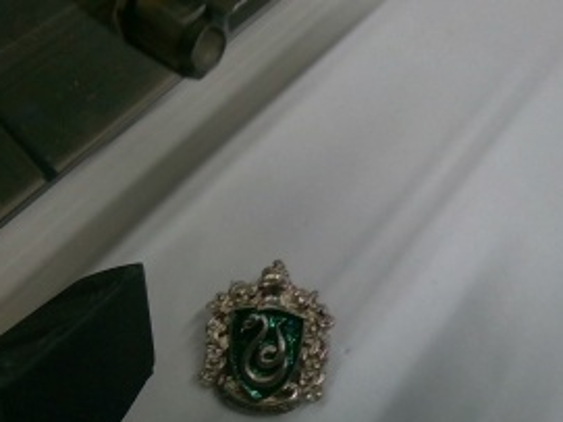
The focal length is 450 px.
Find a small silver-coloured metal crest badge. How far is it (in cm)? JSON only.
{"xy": [271, 323], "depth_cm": 12.2}
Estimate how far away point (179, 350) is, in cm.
12.9
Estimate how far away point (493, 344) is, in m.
0.13
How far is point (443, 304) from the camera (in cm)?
13.8
